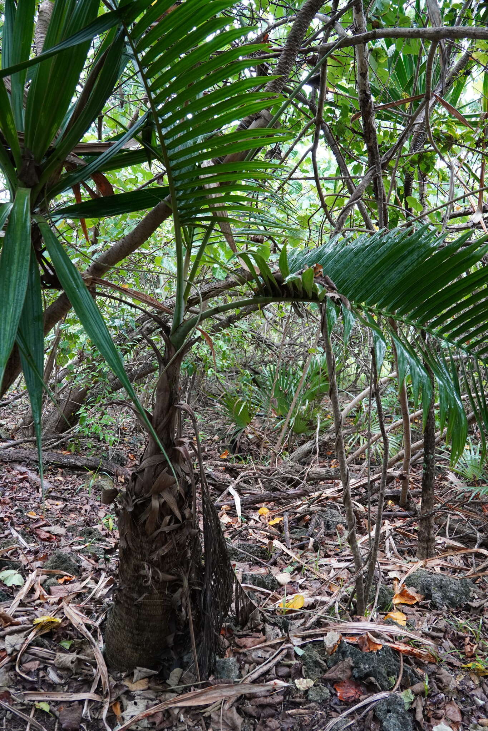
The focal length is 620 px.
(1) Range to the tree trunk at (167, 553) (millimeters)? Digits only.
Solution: 1781
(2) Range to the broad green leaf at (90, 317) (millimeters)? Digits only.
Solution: 1277
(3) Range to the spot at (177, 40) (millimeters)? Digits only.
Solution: 1432
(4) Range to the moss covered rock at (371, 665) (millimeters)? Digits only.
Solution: 1849
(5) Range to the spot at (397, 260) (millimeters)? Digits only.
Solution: 1717
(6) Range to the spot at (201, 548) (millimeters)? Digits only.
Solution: 1914
